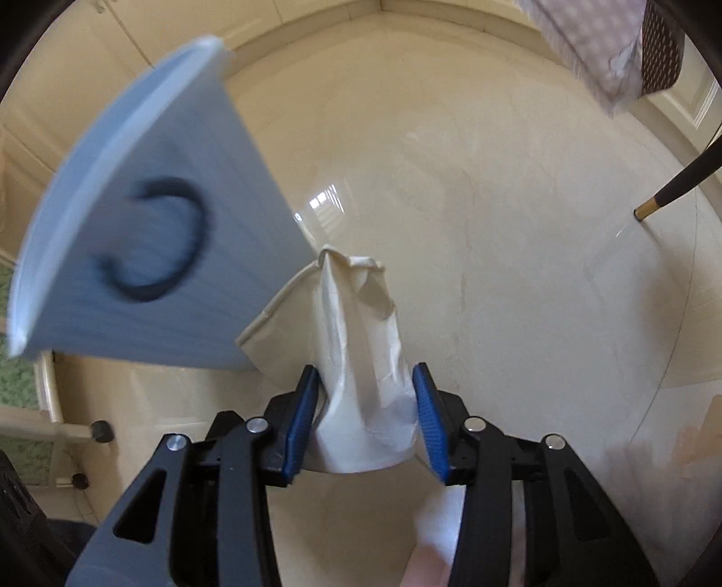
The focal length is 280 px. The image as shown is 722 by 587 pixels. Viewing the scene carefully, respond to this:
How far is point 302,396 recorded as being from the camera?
0.089 meters

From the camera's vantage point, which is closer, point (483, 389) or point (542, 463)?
point (542, 463)

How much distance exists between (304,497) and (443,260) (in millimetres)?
195

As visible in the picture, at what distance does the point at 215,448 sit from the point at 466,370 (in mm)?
141

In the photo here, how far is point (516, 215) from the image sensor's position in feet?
0.566

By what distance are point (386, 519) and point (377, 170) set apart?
25.7 centimetres

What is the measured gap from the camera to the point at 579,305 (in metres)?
0.151

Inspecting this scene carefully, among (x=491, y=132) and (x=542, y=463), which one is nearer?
(x=542, y=463)

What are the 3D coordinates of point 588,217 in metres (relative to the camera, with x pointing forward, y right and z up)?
(0.159, 0.177, 0.067)

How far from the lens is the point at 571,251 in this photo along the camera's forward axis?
0.159 metres

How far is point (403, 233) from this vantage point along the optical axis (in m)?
0.186

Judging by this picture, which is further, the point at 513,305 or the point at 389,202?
the point at 389,202

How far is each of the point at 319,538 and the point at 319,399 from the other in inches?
6.06

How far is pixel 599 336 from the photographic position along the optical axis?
5.63 inches

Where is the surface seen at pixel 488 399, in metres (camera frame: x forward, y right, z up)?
(0.151, 0.076, -0.059)

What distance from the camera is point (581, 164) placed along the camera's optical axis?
0.547 feet

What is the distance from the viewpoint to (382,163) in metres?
0.199
